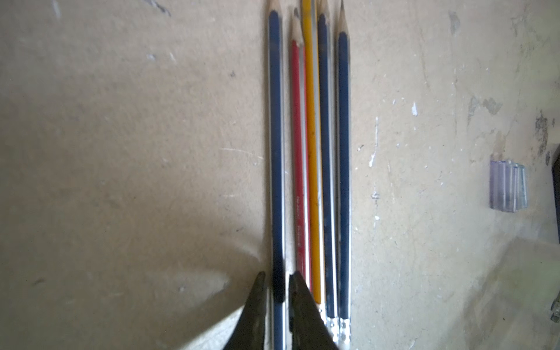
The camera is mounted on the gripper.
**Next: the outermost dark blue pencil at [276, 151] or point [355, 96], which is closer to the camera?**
outermost dark blue pencil at [276, 151]

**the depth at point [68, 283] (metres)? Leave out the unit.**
0.068

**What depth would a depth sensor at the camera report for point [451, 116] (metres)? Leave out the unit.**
0.164

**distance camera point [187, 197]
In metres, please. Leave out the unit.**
0.082

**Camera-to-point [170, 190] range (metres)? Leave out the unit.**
0.080

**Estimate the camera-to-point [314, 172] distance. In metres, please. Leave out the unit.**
0.104

